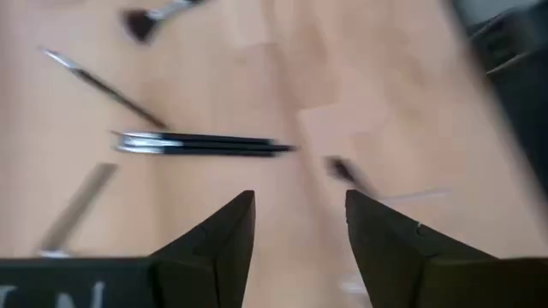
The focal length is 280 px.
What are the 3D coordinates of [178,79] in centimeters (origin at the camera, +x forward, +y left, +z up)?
(26.3, 9.3, 7.4)

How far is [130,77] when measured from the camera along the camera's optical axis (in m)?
0.259

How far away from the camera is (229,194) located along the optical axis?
0.240 m

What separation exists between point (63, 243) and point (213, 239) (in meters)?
0.224

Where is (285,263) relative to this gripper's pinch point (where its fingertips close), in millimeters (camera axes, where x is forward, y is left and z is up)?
(120, 2, -70)

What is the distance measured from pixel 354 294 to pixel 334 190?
8.8 cm

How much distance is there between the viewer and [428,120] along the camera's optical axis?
0.272 metres

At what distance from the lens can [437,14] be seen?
1.000 feet

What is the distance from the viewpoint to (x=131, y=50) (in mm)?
266

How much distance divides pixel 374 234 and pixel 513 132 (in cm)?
29.1

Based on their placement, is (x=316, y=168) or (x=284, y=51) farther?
(x=284, y=51)

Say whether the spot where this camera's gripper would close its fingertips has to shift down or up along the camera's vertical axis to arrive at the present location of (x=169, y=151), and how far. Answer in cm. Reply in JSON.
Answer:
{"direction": "up", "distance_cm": 2.4}

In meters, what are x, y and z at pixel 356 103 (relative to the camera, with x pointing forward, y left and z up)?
(0.270, -0.078, 0.052)

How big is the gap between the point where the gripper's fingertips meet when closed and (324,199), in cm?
14.1

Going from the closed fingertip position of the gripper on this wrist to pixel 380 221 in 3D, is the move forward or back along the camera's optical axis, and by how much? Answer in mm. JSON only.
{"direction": "back", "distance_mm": 33}

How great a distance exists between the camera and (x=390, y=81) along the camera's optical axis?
0.279m

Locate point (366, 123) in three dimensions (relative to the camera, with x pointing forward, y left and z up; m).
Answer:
(0.266, -0.086, 0.032)

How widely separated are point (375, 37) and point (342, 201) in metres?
0.178

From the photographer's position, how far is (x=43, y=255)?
0.217m

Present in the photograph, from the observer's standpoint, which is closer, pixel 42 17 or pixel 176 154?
pixel 176 154

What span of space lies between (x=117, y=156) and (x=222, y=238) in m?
0.215

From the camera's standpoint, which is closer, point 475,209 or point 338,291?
point 338,291

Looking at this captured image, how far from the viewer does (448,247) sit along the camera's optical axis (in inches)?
2.46

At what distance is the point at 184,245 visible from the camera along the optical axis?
0.211 ft

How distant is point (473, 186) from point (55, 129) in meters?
0.386
